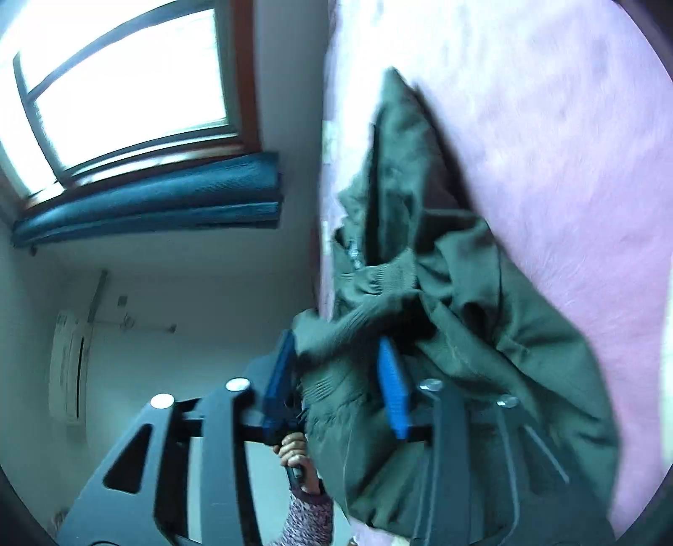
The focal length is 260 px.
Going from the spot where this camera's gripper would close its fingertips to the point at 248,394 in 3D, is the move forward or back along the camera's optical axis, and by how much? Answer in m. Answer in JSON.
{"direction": "back", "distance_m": 0.056}

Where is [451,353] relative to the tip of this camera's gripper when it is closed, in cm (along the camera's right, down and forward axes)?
(4.9, -0.2, -2.6)

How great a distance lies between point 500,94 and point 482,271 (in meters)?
0.09

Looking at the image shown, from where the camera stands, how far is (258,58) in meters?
0.51

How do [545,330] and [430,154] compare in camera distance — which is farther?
[430,154]

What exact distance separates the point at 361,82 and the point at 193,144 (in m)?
0.77

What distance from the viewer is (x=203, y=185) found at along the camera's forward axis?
765 mm

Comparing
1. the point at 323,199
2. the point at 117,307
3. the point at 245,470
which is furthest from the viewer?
the point at 117,307

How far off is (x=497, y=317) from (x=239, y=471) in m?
0.10

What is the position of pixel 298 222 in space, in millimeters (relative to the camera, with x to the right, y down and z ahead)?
(-176, -231, 1152)

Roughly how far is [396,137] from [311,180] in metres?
0.85

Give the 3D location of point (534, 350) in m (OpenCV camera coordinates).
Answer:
(0.077, 0.030, 0.077)

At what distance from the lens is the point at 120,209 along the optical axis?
73.3 cm

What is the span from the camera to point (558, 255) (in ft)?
0.24

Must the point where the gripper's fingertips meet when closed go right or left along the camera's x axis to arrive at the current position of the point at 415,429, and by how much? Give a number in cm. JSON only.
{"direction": "right", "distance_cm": 2.0}

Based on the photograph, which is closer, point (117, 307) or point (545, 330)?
point (545, 330)

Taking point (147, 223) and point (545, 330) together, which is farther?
point (147, 223)

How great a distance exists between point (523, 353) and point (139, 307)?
1.70m

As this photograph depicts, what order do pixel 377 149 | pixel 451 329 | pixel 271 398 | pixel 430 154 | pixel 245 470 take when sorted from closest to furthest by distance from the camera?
pixel 245 470 → pixel 271 398 → pixel 451 329 → pixel 430 154 → pixel 377 149

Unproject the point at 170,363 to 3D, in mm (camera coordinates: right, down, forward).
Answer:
(-876, 473, 1102)

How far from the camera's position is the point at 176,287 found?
132.7cm

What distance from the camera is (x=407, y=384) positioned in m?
0.08

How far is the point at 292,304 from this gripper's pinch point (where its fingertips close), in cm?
135.4

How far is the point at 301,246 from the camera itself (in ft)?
4.28

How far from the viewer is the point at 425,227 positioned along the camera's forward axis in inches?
4.75

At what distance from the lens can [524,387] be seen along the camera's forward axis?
7.4 centimetres

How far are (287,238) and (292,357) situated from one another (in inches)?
46.51
